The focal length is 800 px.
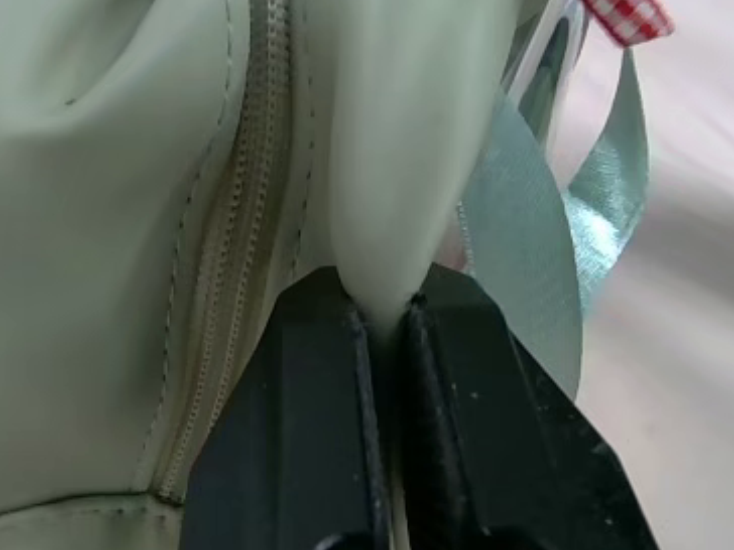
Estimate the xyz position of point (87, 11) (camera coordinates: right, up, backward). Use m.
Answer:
(-0.035, 0.034, -0.097)

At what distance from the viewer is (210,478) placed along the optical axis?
64mm

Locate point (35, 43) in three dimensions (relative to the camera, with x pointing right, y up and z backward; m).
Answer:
(-0.040, 0.028, -0.093)

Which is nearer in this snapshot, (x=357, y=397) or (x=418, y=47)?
(x=357, y=397)

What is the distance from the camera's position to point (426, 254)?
0.09 m

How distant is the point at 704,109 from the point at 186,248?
42.5cm

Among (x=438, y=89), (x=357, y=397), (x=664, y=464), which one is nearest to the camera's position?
(x=357, y=397)

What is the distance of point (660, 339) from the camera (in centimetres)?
30.0

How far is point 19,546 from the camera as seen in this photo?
11.3 cm

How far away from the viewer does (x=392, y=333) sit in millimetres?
85

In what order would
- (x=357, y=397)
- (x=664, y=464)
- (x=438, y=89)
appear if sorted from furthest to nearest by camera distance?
1. (x=664, y=464)
2. (x=438, y=89)
3. (x=357, y=397)

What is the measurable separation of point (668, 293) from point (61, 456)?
26.8cm

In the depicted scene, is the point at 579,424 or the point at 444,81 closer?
the point at 579,424

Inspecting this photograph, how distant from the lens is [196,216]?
3.89 inches

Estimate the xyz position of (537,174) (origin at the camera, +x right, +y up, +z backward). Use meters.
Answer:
(0.025, 0.015, -0.118)

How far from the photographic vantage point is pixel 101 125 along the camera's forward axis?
0.09 metres

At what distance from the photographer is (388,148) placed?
0.09 meters

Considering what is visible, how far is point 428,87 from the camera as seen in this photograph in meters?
0.09

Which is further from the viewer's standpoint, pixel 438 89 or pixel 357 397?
pixel 438 89

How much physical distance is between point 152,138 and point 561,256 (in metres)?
0.07

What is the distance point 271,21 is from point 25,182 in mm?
34

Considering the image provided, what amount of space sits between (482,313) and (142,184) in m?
0.04
